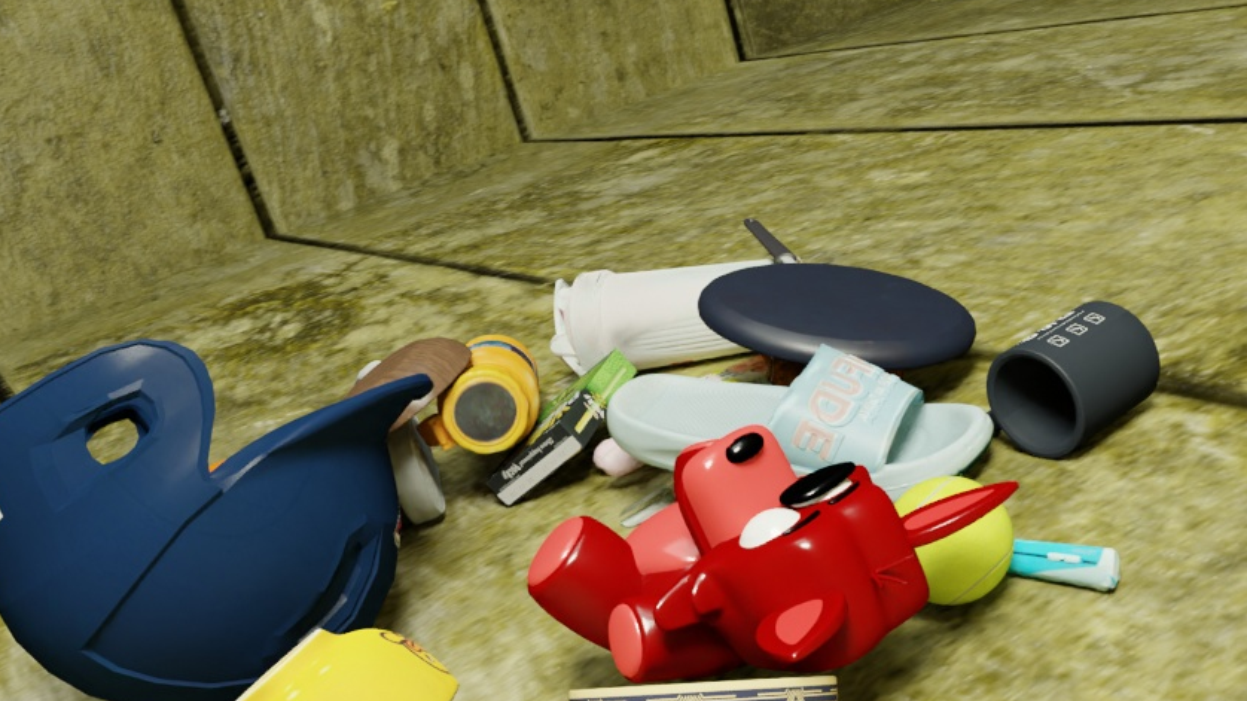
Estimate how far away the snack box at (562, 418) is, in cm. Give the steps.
Opposite edges: (630, 362), (495, 496)
Actual size: about 14.4 cm
Size in pixels = sqrt((630 - 495)^2 + (496 - 362)^2) = 190 px
Focal length: about 1370 px
Depth = focal length * actual size / size in pixels = 1370 * 14.4 / 190 = 103.8 cm
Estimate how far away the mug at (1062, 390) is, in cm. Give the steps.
Opposite edges: (1001, 429), (1144, 325)
Actual size: about 10.9 cm
Size in pixels = sqrt((1144 - 1001)^2 + (429 - 325)^2) = 177 px
Depth = focal length * actual size / size in pixels = 1370 * 10.9 / 177 = 84.4 cm
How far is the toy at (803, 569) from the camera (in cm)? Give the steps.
Opposite edges: (547, 535), (998, 507)
Actual size: about 21.4 cm
Size in pixels = sqrt((998 - 547)^2 + (535 - 507)^2) = 452 px
Depth = focal length * actual size / size in pixels = 1370 * 21.4 / 452 = 64.9 cm
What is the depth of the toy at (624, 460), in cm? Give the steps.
Opposite edges: (613, 477), (685, 444)
Actual size: about 5.6 cm
Size in pixels = sqrt((685 - 613)^2 + (477 - 444)^2) = 79 px
Depth = focal length * actual size / size in pixels = 1370 * 5.6 / 79 = 97.1 cm
